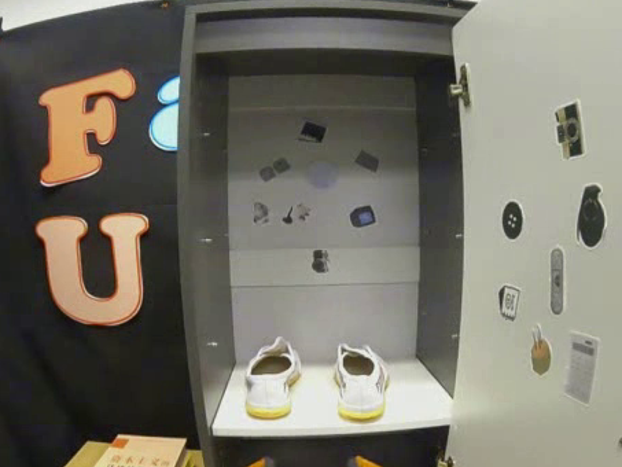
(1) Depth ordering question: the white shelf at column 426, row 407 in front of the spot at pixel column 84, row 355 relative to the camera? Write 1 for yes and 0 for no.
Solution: 1
